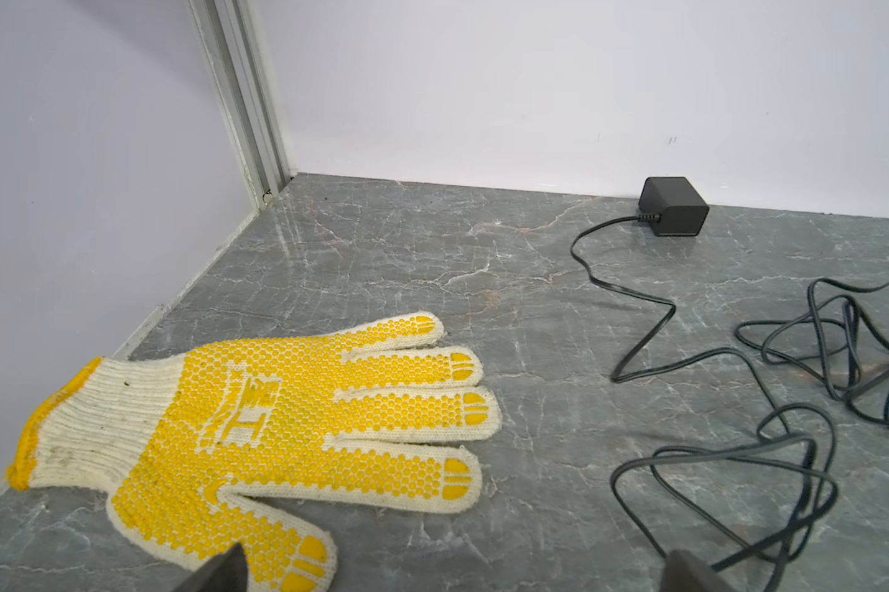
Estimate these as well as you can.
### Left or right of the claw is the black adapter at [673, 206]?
right

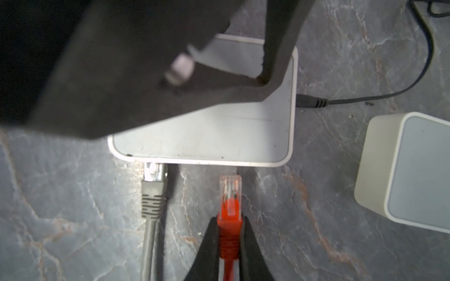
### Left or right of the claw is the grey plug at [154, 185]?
left

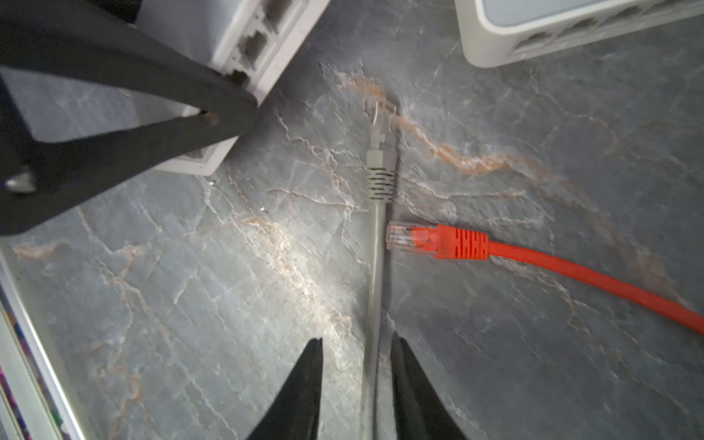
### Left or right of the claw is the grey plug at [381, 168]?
right

